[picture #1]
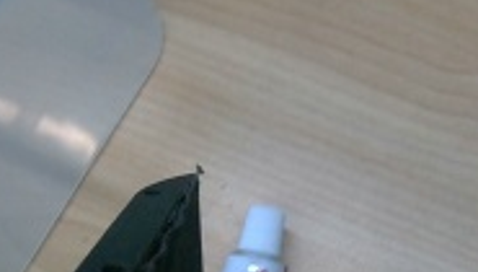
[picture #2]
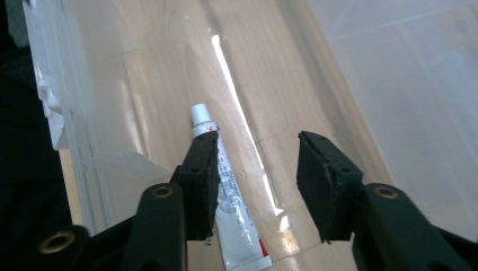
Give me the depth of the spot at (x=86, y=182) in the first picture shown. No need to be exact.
around 22 cm
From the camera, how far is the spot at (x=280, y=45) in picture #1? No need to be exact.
around 24 cm
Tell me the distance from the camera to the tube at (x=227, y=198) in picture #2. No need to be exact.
around 19 cm
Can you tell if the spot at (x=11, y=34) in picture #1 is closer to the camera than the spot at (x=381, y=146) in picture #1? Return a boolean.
false
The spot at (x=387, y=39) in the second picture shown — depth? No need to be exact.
around 25 cm
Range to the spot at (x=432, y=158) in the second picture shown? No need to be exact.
around 22 cm
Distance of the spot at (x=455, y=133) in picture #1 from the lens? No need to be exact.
around 21 cm
